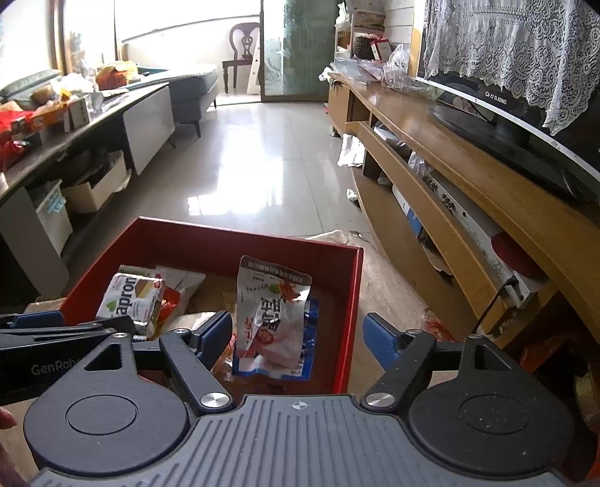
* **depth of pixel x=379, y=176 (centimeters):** 83
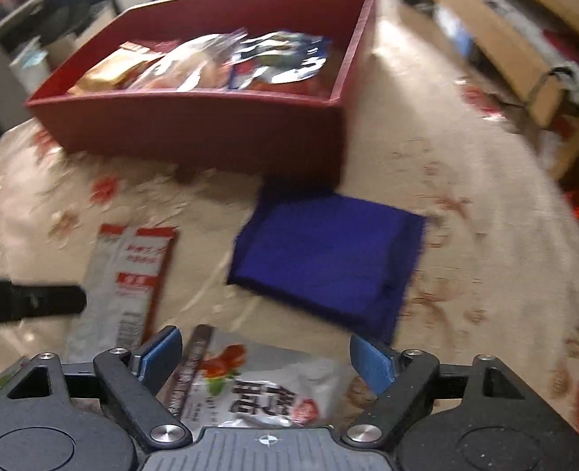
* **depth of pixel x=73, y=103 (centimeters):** 19
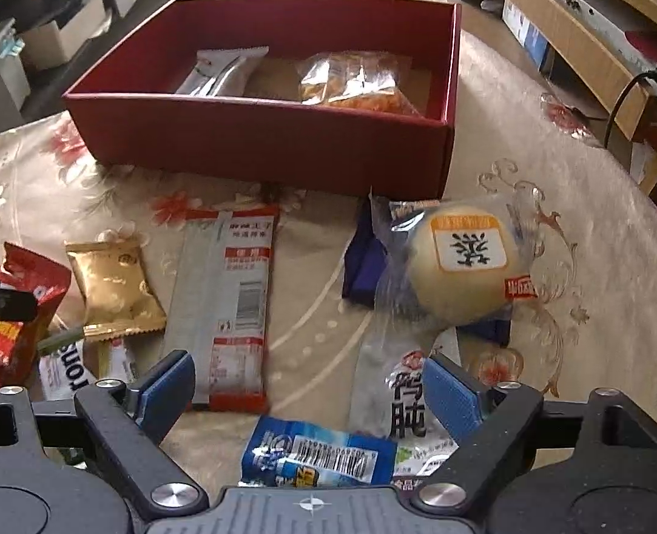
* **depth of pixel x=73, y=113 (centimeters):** 29
